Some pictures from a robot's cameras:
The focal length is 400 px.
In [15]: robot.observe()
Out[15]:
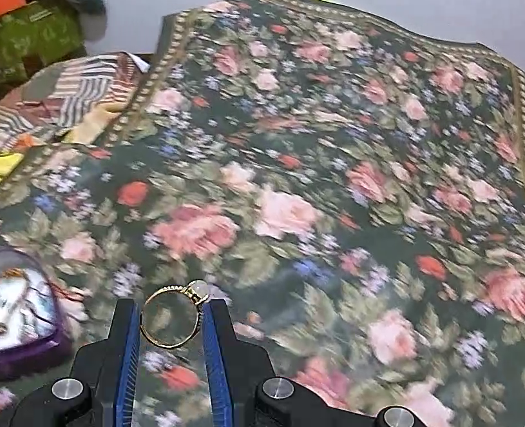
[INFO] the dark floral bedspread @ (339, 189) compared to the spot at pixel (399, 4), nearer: the dark floral bedspread @ (339, 189)
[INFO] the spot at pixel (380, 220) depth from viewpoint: 0.366 metres
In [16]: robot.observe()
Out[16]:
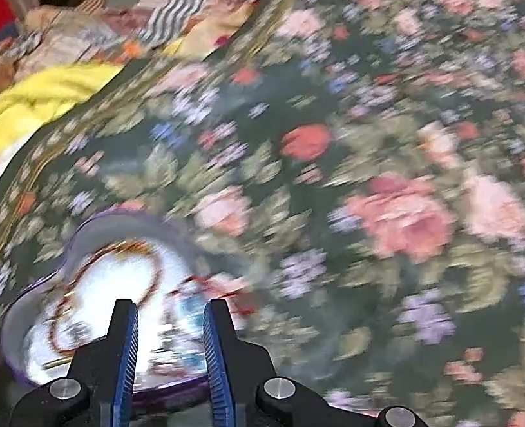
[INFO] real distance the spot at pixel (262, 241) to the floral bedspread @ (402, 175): 0.094 metres
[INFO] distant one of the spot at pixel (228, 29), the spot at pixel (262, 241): the spot at pixel (228, 29)
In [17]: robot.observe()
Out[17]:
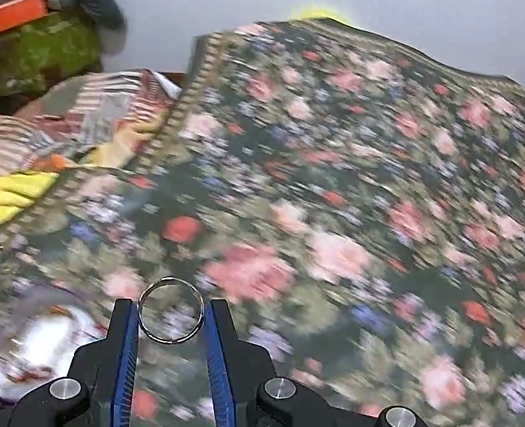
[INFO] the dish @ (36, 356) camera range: 0.222 metres
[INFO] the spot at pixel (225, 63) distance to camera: 0.660 metres
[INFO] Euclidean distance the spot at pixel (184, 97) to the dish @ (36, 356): 0.513 metres
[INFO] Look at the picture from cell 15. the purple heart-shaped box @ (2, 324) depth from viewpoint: 0.224 metres
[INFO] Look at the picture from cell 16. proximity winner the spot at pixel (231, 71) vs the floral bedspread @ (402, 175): the floral bedspread @ (402, 175)
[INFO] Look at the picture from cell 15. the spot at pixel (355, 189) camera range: 0.405 metres
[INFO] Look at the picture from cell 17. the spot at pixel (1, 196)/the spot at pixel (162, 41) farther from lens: the spot at pixel (162, 41)
